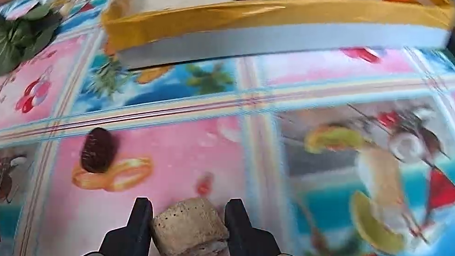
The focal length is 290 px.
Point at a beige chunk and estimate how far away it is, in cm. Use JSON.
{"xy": [190, 232], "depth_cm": 10.4}
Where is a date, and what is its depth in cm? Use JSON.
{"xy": [98, 153], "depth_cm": 16.0}
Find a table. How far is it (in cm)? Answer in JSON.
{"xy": [352, 89], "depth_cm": 16.4}
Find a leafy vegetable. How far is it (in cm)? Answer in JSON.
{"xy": [14, 37], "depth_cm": 28.7}
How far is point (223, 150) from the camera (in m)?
0.160
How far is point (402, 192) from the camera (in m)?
0.117
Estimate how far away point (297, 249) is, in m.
0.117
